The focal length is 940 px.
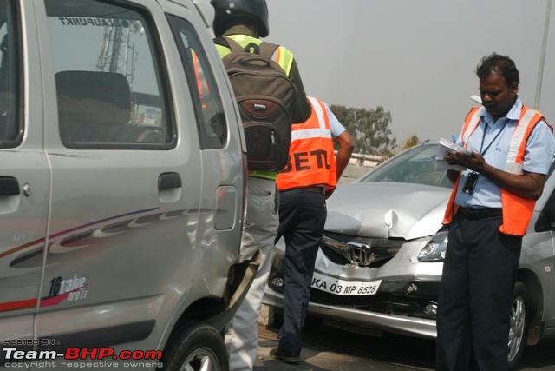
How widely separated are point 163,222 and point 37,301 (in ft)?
2.28

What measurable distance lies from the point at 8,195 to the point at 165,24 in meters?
1.27

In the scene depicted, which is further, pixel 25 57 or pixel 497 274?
pixel 497 274

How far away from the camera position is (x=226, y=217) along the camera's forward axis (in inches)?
158

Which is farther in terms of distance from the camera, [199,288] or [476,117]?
[476,117]

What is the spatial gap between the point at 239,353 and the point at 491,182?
1662mm

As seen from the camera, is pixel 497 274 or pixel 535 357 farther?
pixel 535 357

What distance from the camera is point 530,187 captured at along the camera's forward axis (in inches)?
202

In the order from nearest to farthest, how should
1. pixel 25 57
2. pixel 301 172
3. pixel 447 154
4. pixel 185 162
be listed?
pixel 25 57
pixel 185 162
pixel 447 154
pixel 301 172

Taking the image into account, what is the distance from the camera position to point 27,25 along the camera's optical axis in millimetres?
2992

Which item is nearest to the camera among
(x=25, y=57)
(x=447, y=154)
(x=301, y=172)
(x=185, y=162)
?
(x=25, y=57)

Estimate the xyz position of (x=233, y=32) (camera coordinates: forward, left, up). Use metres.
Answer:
(5.17, 0.24, 0.84)

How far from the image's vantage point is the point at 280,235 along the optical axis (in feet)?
21.7

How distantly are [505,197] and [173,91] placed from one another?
2237mm

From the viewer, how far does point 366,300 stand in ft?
21.5

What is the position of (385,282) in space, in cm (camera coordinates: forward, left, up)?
(650, -74, -67)

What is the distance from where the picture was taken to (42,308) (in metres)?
2.94

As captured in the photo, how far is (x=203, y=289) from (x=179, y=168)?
1.79ft

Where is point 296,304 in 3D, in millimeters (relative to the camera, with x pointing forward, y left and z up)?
(6457, -127, -812)

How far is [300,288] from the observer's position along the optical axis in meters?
6.53

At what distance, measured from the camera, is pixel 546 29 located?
26422mm

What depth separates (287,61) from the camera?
16.8ft

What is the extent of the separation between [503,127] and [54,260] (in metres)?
3.10
